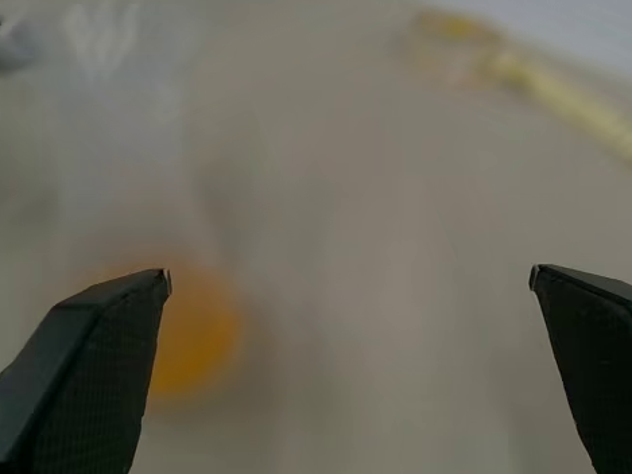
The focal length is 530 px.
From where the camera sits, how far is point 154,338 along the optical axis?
9.5 cm

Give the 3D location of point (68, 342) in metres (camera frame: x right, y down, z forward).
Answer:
(-0.031, 0.013, 0.067)

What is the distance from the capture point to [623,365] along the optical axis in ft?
0.236

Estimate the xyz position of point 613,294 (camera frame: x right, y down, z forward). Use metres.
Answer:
(0.044, 0.008, 0.076)

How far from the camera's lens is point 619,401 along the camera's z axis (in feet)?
0.239

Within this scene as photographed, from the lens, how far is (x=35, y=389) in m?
0.060

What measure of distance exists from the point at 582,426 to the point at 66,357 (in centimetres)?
7.6

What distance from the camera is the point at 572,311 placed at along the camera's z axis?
0.087 metres

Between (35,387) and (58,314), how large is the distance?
0.016 m

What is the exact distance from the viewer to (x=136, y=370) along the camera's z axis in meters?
0.084

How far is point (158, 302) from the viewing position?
3.86 inches

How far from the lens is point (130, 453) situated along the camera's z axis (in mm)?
79

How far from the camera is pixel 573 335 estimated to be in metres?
0.086

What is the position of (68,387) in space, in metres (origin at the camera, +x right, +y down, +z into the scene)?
(-0.029, 0.018, 0.063)
